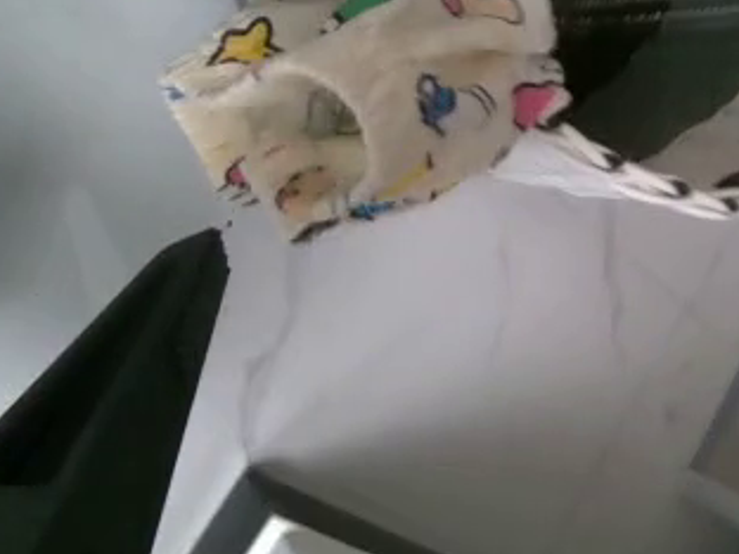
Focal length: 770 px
Prompt: Give me the difference in range between the spot at pixel <441, 424> and the spot at pixel <216, 105>, the first being farther.
Response: Approximately 60.3 cm.

Prompt: Compute the depth of the spot at pixel <707, 53> in camera coordinates.
Response: Approximately 54.2 cm.

Prompt: Is it the case that the spot at pixel <138, 1> is closer to the camera than the spot at pixel <432, 474>? True or false?
Response: True.

Prompt: How far is the spot at pixel <612, 318> from me, looking through this camera?
Response: Approximately 89.2 cm.

Prompt: Estimate how far from the lens the spot at pixel <619, 540> is.
Response: Approximately 98.7 cm.

Prompt: I want to know how far the spot at pixel <612, 318> is from the spot at pixel <138, 1>.
Response: Approximately 60.5 cm.

Prompt: Please give distance of the spot at pixel <707, 53> from the spot at pixel <441, 424>.
Response: Approximately 46.8 cm.

